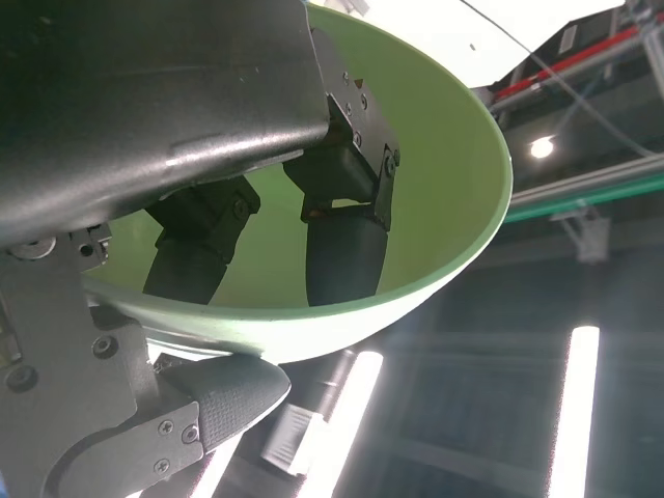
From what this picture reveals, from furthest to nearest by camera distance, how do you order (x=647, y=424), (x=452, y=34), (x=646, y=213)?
(x=646, y=213) > (x=647, y=424) > (x=452, y=34)

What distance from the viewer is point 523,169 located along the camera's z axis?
341.5cm

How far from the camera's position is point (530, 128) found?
3.592 metres

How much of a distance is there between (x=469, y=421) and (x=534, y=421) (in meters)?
0.457

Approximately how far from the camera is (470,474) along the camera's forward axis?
2.696 metres

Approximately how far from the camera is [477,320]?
3226mm

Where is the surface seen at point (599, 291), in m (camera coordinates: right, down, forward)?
(1.735, 0.275, 2.697)

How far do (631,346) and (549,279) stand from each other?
70.1 cm

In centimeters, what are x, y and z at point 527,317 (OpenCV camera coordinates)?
(137.0, 49.6, 295.6)

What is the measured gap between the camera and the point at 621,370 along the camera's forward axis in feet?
7.797

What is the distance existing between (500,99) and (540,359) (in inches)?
100.83

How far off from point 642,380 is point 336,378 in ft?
7.220

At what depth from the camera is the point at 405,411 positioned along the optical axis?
3.270 m

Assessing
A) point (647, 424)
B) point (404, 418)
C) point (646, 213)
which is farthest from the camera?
point (404, 418)

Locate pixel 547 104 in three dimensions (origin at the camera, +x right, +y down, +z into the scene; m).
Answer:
(1.860, -1.304, 3.615)

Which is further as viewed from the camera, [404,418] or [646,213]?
[404,418]

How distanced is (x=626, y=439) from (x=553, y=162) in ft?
6.715

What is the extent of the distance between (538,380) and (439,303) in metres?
1.059

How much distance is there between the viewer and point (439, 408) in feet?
10.133

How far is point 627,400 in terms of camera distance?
2.288 metres

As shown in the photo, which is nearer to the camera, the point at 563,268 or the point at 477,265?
the point at 563,268

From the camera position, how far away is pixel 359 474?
323.0cm

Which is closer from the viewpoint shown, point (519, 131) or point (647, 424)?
point (647, 424)
